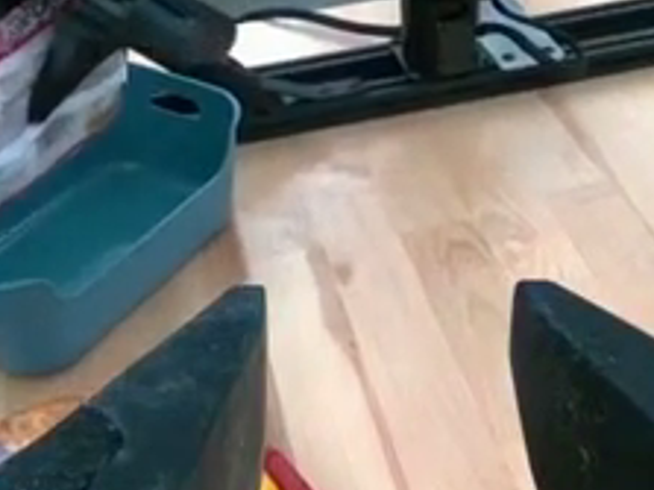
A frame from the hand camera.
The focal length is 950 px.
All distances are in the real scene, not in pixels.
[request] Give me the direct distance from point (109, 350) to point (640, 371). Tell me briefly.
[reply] It's about 46.3 cm.
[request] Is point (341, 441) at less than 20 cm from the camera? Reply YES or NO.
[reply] NO
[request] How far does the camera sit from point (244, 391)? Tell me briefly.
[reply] Close to 8.6 cm.
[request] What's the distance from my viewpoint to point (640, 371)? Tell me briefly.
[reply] The camera is 8.2 cm from point (640, 371).
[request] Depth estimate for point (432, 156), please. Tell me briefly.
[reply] 63.9 cm from the camera.
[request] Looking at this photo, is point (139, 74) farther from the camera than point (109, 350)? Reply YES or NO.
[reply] YES
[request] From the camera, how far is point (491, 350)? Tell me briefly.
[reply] About 50.0 cm from the camera.
